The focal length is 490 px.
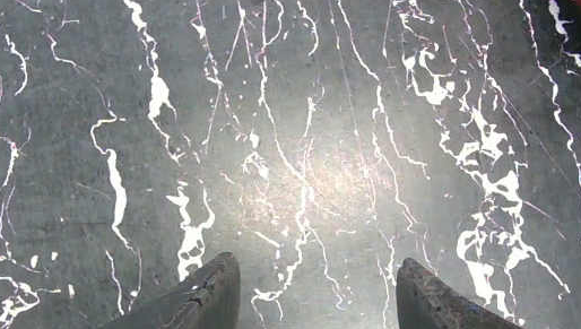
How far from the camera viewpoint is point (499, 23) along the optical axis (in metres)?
0.364

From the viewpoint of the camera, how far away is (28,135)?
317mm

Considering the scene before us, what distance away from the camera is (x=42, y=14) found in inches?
13.12

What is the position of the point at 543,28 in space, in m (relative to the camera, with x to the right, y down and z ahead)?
(0.192, -0.103, 0.367)

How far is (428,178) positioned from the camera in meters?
0.335

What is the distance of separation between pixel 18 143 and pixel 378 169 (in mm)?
230

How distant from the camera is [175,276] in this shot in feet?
1.009

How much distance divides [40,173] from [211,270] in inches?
9.06

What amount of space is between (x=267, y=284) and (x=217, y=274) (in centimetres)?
19.3

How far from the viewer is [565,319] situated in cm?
32.4

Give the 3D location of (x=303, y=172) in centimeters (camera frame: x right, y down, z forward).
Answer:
(0.9, 0.6, 32.8)

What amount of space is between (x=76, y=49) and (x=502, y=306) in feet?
1.091

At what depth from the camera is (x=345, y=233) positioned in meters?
0.323

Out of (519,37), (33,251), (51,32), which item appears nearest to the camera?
(33,251)

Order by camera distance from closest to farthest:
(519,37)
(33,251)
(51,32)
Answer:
1. (33,251)
2. (51,32)
3. (519,37)

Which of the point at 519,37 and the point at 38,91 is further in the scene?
the point at 519,37

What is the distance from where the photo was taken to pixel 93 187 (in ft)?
1.030

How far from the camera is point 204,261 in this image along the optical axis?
0.311 metres

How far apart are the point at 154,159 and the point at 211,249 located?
68 mm

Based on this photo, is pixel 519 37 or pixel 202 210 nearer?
pixel 202 210

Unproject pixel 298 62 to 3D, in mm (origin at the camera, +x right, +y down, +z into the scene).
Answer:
(7, -69, 343)

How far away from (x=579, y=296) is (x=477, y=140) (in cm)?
13.4

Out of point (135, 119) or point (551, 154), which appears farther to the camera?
point (551, 154)
